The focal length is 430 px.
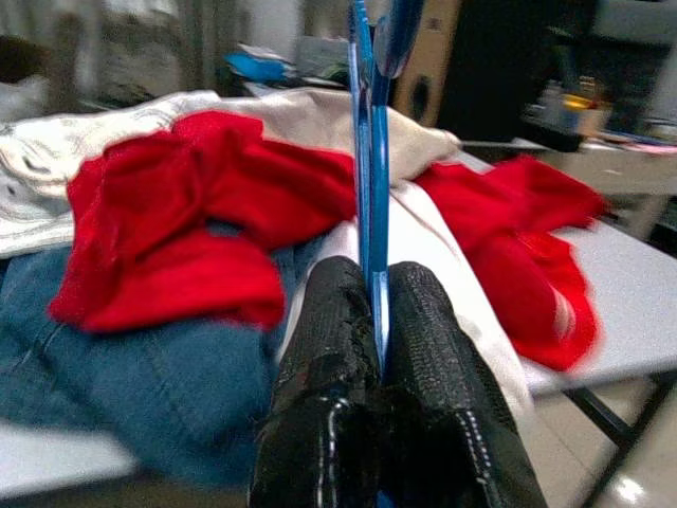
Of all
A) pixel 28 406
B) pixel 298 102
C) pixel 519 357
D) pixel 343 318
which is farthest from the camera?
pixel 298 102

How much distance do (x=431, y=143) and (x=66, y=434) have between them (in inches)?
14.61

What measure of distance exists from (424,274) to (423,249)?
25.1 centimetres

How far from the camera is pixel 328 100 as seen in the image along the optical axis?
0.439 metres

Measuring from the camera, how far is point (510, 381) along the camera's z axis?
300mm

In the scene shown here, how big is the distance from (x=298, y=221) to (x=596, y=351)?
0.281 m

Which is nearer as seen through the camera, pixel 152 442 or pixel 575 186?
pixel 152 442

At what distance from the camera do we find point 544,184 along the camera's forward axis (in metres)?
0.644

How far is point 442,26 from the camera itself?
97.8 centimetres

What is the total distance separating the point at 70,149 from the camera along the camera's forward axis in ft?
1.396

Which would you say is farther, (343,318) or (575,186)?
(575,186)

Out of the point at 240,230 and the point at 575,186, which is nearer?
the point at 240,230

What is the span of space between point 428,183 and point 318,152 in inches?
6.18

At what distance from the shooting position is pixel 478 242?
0.387m

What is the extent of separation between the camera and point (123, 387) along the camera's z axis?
199mm

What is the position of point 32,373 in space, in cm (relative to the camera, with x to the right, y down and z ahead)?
(-17.3, 7.2, 24.7)

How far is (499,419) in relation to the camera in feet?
0.189

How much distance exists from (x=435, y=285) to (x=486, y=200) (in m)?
0.375

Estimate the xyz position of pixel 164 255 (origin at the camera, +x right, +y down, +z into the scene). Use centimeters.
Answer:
(-10.1, 0.5, 25.5)

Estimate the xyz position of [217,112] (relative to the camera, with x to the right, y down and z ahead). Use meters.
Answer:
(-0.114, -0.131, 0.420)

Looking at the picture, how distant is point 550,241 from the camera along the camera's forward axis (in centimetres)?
54.7

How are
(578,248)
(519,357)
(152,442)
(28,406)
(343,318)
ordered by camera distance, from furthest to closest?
(578,248)
(519,357)
(28,406)
(152,442)
(343,318)

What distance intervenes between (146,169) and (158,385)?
0.513ft
